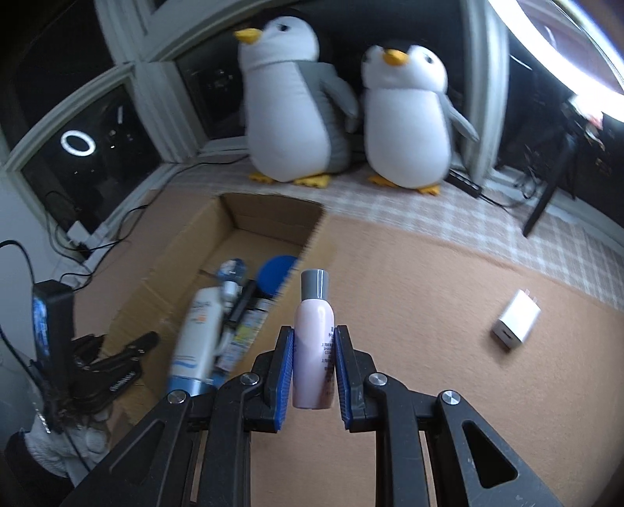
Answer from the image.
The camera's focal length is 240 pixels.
relative to the box at [250, 227], is the white plug charger down or up in the photo
Answer:
down
Relative to the camera, is the power strip closer or farther than the pink bottle?
Answer:
farther
Keeping the box at [250, 227] where it is, which way must the white plug charger be moved to reach it, right or left?
Answer:
left
Measured from the camera, is the box at [250, 227] farther or closer than the pink bottle?
Answer:
farther
Horizontally speaking, does the power strip need to move left or right to be in the middle of the image?
Answer:
left
